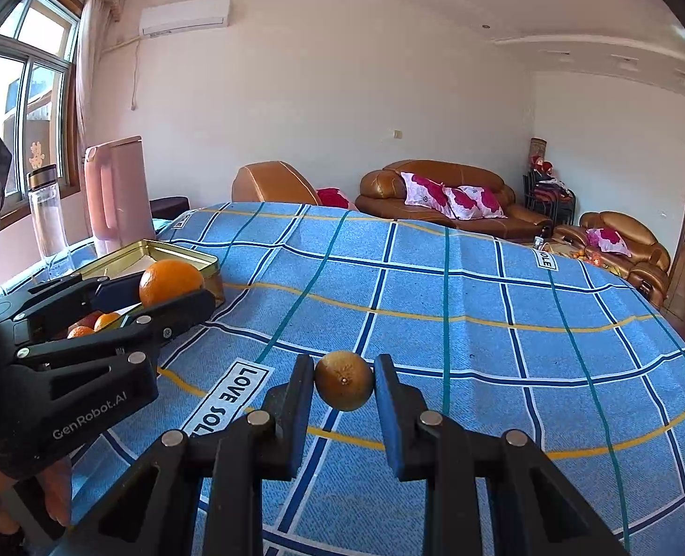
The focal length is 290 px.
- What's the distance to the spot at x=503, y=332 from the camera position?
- approximately 0.263 m
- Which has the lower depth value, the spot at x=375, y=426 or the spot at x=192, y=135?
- the spot at x=375, y=426
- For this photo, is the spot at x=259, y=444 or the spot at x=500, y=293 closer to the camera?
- the spot at x=259, y=444
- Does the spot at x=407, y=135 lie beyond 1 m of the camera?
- yep
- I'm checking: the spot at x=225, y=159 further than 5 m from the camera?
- nope
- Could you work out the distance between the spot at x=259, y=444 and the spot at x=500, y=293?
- approximately 0.325 m
